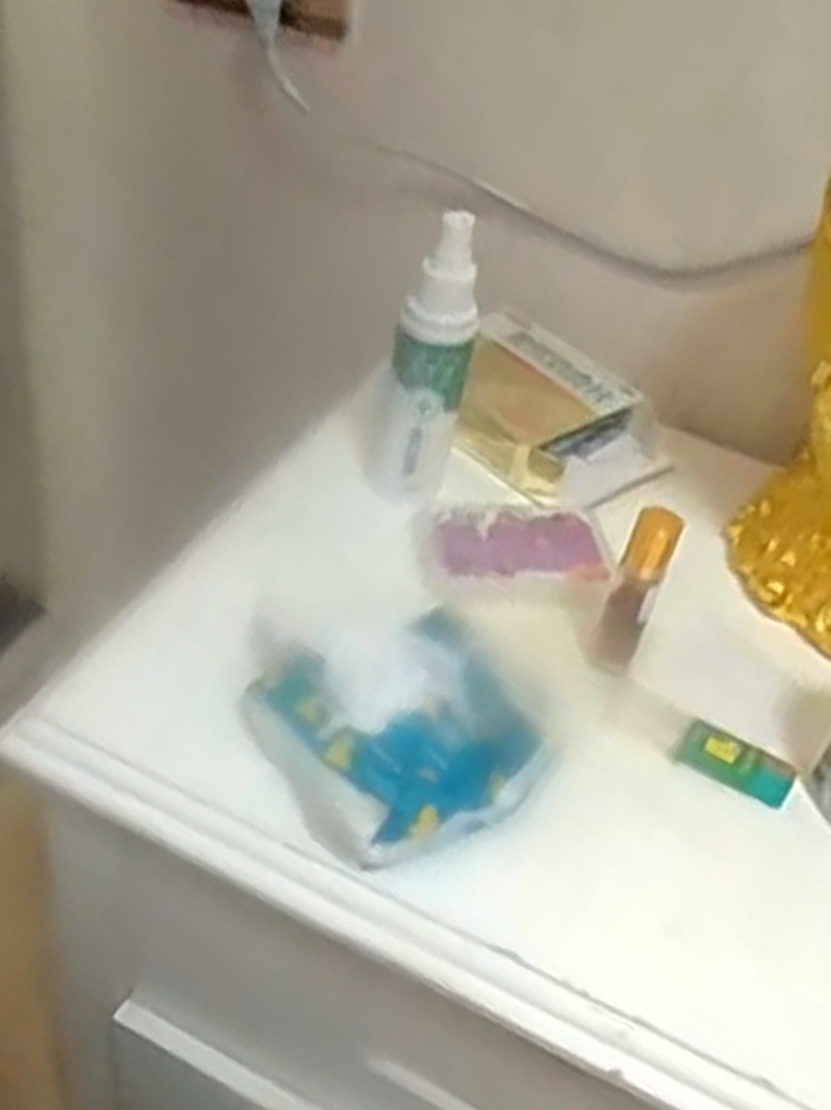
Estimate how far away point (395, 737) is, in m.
0.466
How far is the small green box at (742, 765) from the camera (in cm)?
49.7
